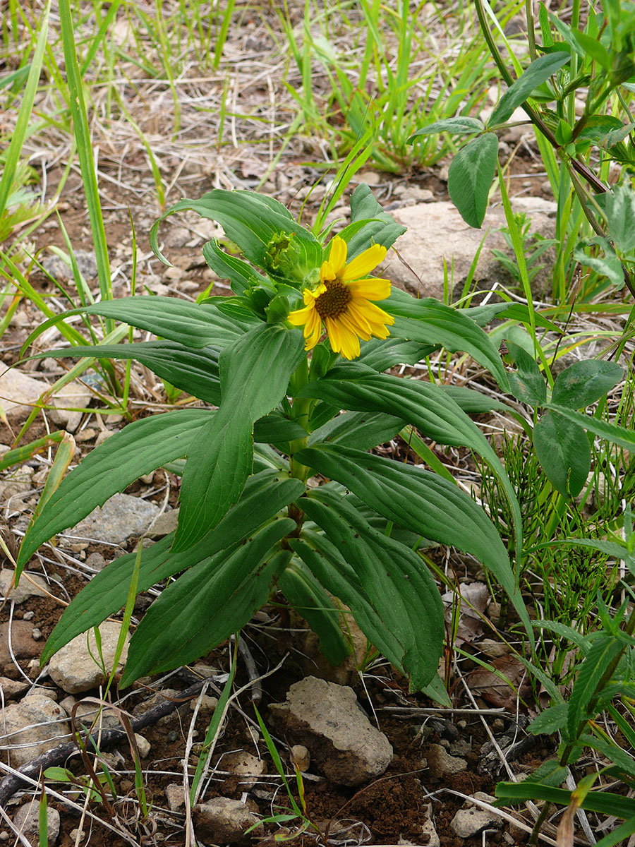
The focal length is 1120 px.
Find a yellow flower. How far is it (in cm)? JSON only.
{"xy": [346, 301], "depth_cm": 45.8}
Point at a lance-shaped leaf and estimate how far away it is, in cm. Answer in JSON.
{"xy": [172, 563], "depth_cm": 49.8}
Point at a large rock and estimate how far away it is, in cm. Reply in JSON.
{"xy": [458, 245], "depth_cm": 74.8}
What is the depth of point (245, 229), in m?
0.479
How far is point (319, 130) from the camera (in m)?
0.905
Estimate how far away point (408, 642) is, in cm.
47.6
